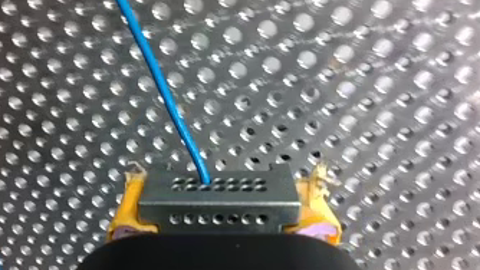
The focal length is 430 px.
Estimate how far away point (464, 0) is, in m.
0.21
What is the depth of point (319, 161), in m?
0.27
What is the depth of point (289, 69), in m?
0.25
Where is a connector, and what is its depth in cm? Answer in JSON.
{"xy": [220, 211], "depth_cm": 11.4}
